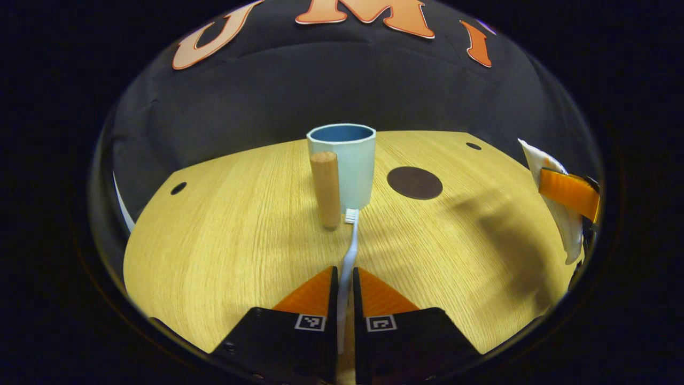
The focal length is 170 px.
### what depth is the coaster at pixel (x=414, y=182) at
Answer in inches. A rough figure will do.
11 in

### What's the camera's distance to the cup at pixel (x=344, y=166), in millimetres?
182 mm

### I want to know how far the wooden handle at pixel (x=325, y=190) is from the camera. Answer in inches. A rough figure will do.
6 in

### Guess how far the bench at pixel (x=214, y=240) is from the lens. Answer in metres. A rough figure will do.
0.20 m

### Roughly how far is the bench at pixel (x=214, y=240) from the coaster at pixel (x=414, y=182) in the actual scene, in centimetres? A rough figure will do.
36 cm

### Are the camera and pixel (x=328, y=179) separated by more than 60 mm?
Yep

